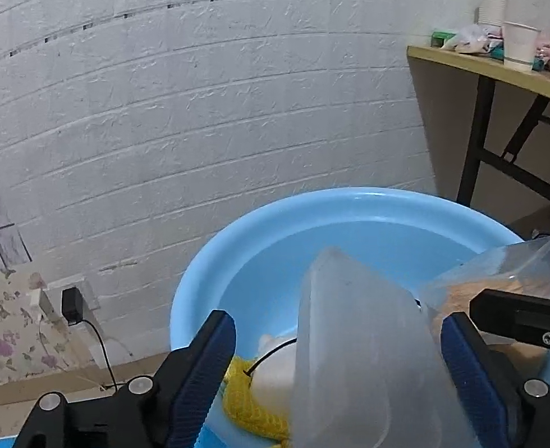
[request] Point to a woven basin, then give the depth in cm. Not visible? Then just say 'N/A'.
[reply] N/A
